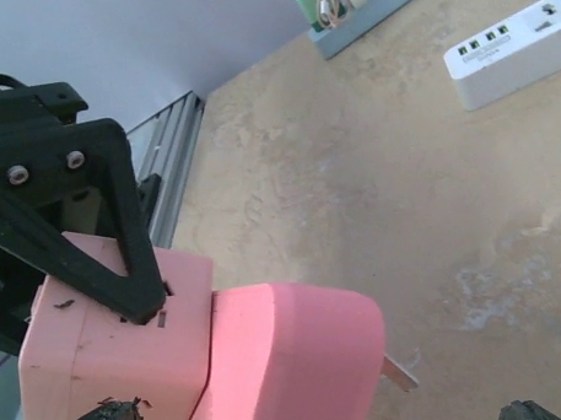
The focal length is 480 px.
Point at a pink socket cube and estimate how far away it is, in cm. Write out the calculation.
Pixel: (85, 359)
Opposite edges: (27, 336), (208, 348)
Apparent span = sqrt((208 - 27)**2 + (348 - 336)**2) = 181 px
Physical span ~ 5.7 cm
Distance from the camera = focal length * physical span / apparent span = 480 * 5.7 / 181 = 15.1 cm
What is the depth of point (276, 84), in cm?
60.2
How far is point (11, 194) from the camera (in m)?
0.156
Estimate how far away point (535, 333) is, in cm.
24.1
